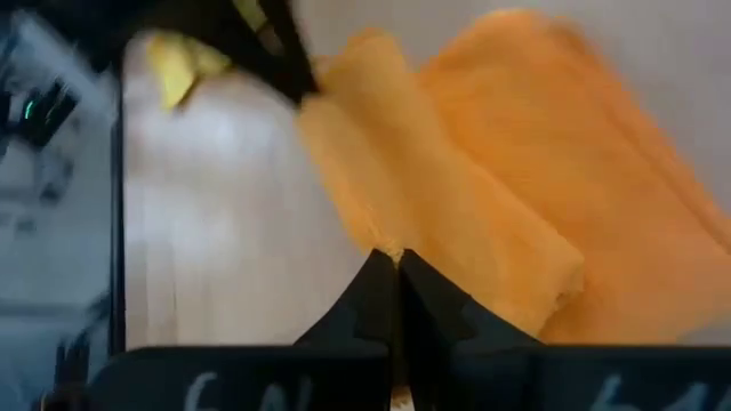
**depth from camera for pixel column 117, row 283
No need to be exact.**
15 inches

**How far into the scene is pixel column 431, row 308, counting from the camera? No need to be exact.**
3 inches

**what is distance of pixel column 246, row 22 to the camera
No need to be exact.**
5 inches

**I need the actual distance from pixel column 431, row 308 to pixel column 117, row 283, not the on-screen one. No need to be exact.**
16 inches

**depth check: pixel column 624, row 283 vs pixel column 493, row 102, which is farther**
Pixel column 493, row 102

**i need the depth for pixel column 166, row 65
No need to be exact.**
14 inches

**how far pixel column 493, row 102 from pixel column 166, row 65
No need to be exact.**
13 inches

**So how far away from us is pixel column 130, row 225 in this picture? No need to be exact.**
15 inches

